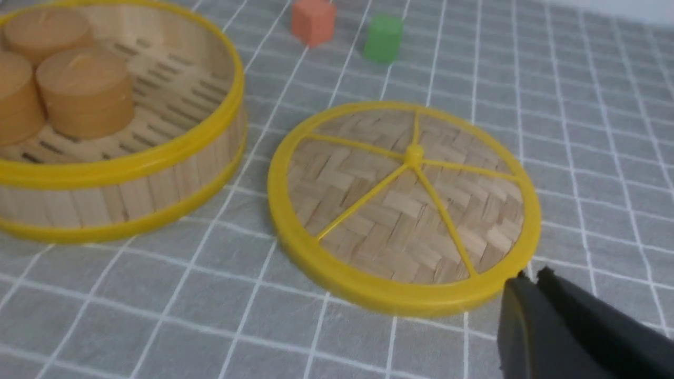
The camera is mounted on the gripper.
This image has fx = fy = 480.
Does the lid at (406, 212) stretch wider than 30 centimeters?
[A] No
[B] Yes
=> [A] No
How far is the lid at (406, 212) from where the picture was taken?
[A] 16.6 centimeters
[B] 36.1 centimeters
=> [B] 36.1 centimeters
